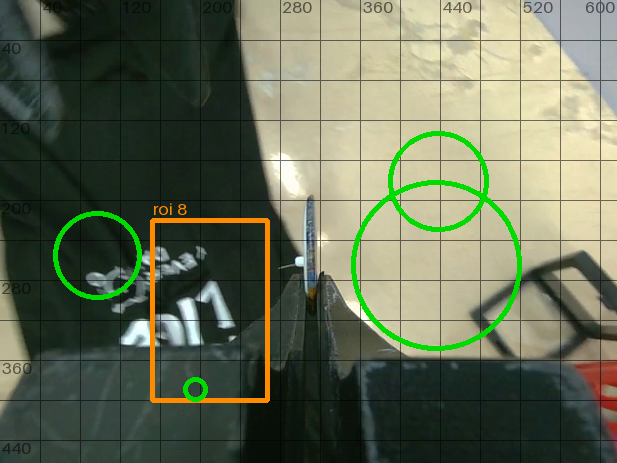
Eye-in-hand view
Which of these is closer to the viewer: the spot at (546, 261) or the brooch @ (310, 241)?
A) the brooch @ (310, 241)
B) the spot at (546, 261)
A) the brooch @ (310, 241)
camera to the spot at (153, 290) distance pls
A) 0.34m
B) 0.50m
A) 0.34m
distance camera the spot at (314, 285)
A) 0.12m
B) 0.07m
A) 0.12m
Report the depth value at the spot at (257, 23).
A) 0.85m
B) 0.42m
B) 0.42m
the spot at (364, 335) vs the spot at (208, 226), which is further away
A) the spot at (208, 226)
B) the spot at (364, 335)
A) the spot at (208, 226)
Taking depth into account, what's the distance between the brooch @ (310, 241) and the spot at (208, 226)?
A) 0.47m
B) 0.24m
B) 0.24m
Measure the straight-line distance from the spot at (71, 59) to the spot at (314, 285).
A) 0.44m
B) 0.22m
A) 0.44m
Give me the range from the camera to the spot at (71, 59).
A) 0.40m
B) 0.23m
A) 0.40m
